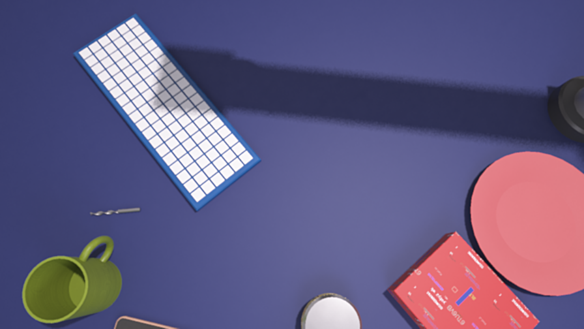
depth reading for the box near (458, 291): 540mm
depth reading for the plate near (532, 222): 604mm
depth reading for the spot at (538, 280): 571mm
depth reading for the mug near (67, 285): 549mm
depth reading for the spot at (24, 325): 542mm
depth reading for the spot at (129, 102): 625mm
